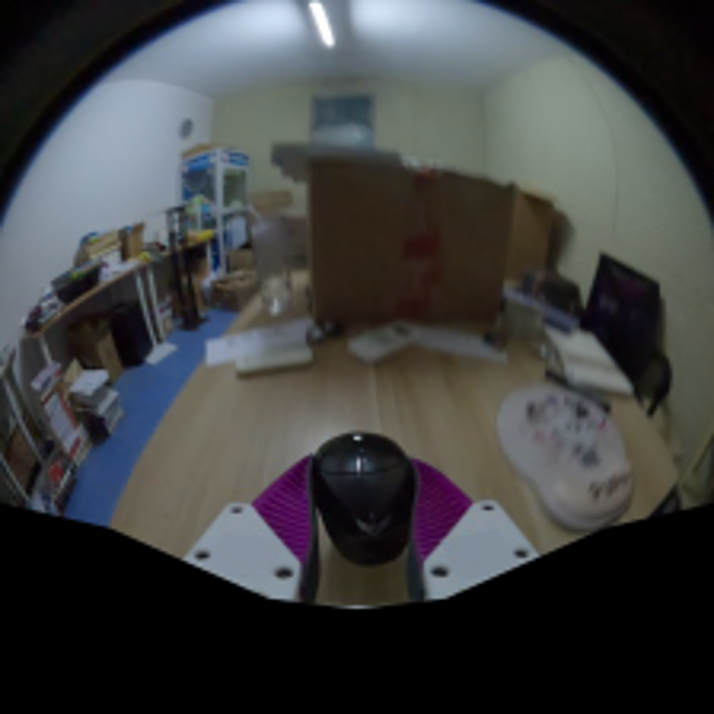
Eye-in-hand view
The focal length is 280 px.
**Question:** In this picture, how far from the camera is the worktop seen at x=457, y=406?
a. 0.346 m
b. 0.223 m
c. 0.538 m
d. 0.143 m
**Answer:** a.

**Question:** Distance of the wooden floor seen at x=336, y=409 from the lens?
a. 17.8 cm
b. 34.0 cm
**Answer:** b.

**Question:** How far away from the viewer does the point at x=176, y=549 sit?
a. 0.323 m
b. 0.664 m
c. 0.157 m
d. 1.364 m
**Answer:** c.

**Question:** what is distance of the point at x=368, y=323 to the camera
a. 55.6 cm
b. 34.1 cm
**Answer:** a.

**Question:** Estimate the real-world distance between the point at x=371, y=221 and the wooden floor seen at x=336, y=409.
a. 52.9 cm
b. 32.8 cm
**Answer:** b.

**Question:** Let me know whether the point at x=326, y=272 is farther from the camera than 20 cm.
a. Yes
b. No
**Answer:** a.

